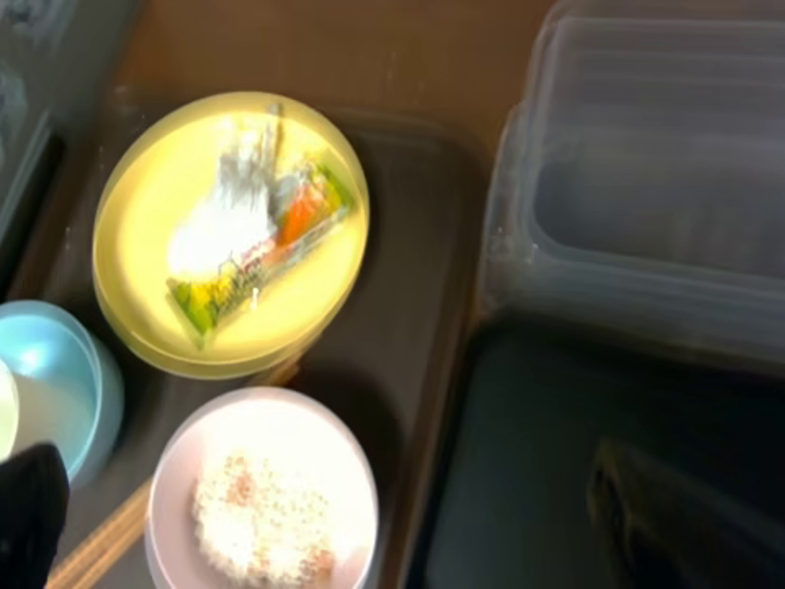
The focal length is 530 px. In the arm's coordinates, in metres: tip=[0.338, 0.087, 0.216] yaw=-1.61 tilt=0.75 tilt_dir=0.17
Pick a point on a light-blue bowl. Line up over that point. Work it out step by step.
Light-blue bowl: pixel (30, 332)
Going straight down, the gripper lands at: (392, 468)
Error right in the image ≈ -0.223 m
Error up in the image ≈ 0.078 m
Image right, in the arm's axes = (cos(yaw), sin(yaw)) = (cos(-1.61), sin(-1.61)) = (-0.039, -0.999)
Image up, in the arm's axes = (-sin(yaw), cos(yaw)) = (0.999, -0.039)
Move = error right * image right + error up * image up = -0.223 * (-0.039, -0.999) + 0.078 * (0.999, -0.039) = (0.087, 0.220) m
Goal = tip + move = (0.338, 0.087) + (0.087, 0.220) = (0.425, 0.307) m
Length of the move = sqrt(0.087^2 + 0.220^2) = 0.237 m
Already lined up (within 0.02 m)? 0.237 >= 0.02, so no
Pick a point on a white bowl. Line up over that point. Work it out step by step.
White bowl: pixel (259, 418)
Going straight down, the gripper lands at: (392, 468)
Error right in the image ≈ -0.071 m
Error up in the image ≈ 0.026 m
Image right, in the arm's axes = (cos(yaw), sin(yaw)) = (cos(-1.61), sin(-1.61)) = (-0.039, -0.999)
Image up, in the arm's axes = (-sin(yaw), cos(yaw)) = (0.999, -0.039)
Move = error right * image right + error up * image up = -0.071 * (-0.039, -0.999) + 0.026 * (0.999, -0.039) = (0.029, 0.070) m
Goal = tip + move = (0.338, 0.087) + (0.029, 0.070) = (0.367, 0.157) m
Length of the move = sqrt(0.029^2 + 0.070^2) = 0.076 m
Already lined up (within 0.02 m)? 0.076 >= 0.02, so no
